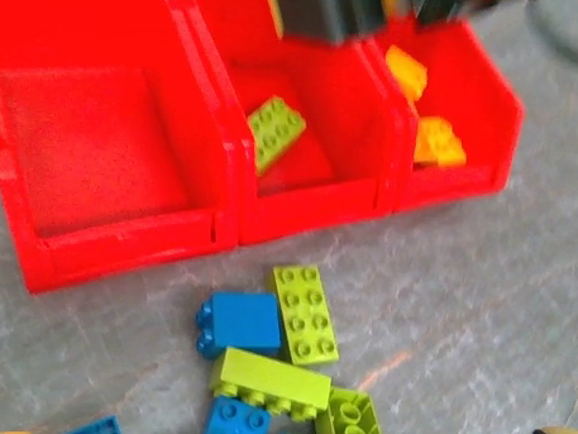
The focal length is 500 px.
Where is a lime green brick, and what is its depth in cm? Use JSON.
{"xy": [277, 386], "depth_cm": 27.4}
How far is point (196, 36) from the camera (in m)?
0.30
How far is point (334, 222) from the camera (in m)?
0.34
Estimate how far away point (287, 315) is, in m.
0.31
